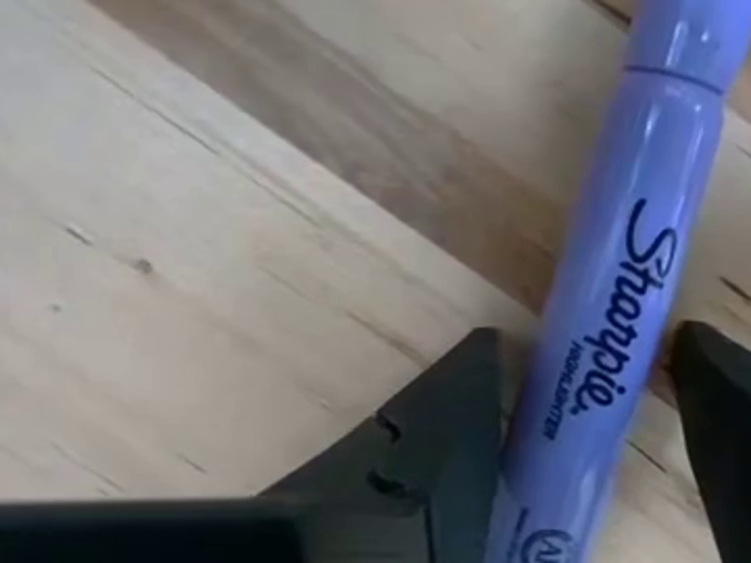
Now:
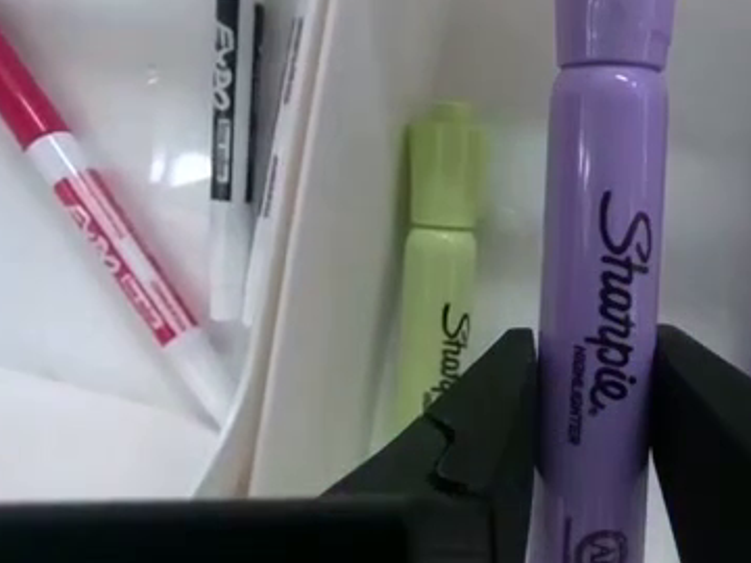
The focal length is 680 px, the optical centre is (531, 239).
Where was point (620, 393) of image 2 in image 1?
moved
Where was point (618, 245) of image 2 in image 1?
moved
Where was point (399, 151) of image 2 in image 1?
out of view
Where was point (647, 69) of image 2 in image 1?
moved
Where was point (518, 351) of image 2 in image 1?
on the gripper
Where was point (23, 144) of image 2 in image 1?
out of view
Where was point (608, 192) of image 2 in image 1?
moved
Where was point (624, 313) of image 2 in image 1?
moved
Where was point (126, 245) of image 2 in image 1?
out of view
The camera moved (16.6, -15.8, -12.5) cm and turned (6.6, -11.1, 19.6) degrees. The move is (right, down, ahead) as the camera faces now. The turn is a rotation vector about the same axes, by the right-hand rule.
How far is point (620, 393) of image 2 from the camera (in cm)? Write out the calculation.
In image 1: it moved, so can't triangulate
Depth ~ 9.1 cm
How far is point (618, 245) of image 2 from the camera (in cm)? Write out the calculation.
In image 1: it moved, so can't triangulate
Depth ~ 8.9 cm
